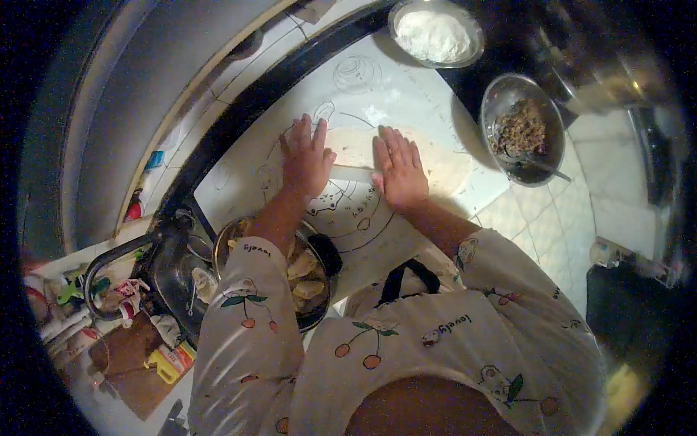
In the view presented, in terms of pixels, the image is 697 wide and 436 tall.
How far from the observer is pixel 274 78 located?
37.1cm

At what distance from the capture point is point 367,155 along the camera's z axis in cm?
42.9

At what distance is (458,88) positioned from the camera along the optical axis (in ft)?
1.272

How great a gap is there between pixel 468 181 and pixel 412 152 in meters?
0.142

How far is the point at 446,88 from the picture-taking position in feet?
1.273

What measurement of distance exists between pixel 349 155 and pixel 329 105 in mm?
116

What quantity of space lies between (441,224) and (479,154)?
182 millimetres

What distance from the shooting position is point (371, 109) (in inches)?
16.19

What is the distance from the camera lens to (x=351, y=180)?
0.445m

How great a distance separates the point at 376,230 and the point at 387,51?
389mm

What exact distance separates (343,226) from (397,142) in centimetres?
20.0

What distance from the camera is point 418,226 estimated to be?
1.303ft

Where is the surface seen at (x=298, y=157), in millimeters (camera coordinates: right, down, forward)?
(-113, -105, 412)

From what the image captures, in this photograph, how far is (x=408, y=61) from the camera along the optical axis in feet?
1.264

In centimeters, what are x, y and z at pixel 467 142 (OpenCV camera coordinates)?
(22.5, -14.4, 40.3)

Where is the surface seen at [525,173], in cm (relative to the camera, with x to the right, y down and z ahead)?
(37.8, -8.7, 39.2)

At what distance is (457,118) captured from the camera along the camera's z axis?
398 millimetres
